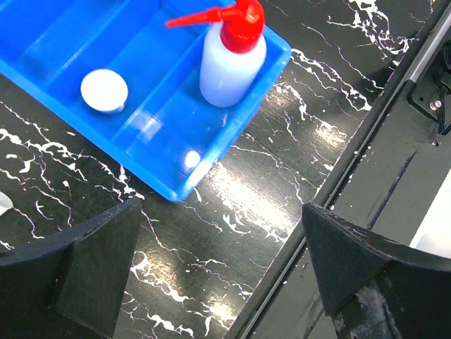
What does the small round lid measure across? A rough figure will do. 5 centimeters
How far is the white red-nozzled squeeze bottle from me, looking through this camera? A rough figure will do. 24 centimeters
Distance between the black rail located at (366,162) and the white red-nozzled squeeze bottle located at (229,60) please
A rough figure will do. 24 centimeters
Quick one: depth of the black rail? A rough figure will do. 37 centimeters
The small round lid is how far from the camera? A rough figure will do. 30 centimeters
